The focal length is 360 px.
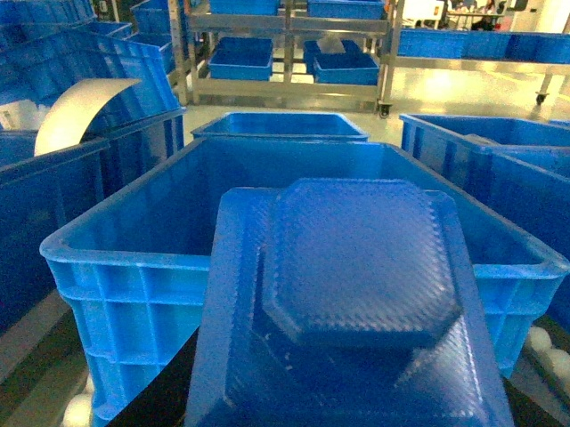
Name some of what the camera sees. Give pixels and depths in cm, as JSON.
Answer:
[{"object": "large blue crate", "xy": [134, 267], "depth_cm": 20.1}, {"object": "curved white sheet", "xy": [76, 107], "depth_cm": 52.1}]

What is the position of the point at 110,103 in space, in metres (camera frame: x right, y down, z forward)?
(-0.316, -0.208, 0.624)

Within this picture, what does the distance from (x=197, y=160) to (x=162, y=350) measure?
1.148 feet

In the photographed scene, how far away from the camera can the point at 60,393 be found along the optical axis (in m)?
0.323

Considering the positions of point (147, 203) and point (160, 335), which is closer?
point (160, 335)

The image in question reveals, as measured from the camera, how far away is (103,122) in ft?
1.996

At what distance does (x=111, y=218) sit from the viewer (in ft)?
0.894

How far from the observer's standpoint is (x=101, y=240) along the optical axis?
258 millimetres

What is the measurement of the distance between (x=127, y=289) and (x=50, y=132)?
43.9 centimetres

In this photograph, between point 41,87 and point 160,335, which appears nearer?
point 160,335

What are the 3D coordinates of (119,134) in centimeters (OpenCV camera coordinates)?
(-29.5, -15.1, 61.5)

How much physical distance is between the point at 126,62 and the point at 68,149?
348 mm

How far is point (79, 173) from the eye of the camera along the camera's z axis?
0.498 metres

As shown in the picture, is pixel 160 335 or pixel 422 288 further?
pixel 160 335

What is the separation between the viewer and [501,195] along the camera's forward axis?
1.741 feet

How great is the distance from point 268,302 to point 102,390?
0.250m

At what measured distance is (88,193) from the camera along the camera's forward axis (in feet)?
1.722

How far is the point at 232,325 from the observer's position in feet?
0.228
